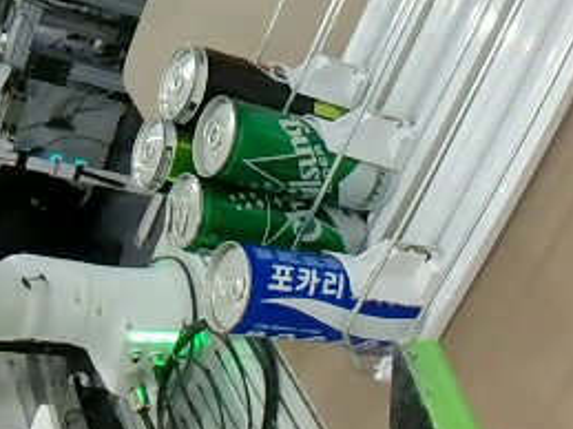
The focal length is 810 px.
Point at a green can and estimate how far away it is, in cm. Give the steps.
Location: (253, 149)
Edges: (282, 196), (303, 117)
Apparent span = √((303 − 282)² + (196 − 117)²) = 82 px
Actual span ≈ 5.2 cm
Depth = focal length × actual span / apparent span = 810 × 5.2 / 82 = 51.4 cm
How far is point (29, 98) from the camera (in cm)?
341.9
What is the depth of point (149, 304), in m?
1.05
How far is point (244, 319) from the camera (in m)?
0.43
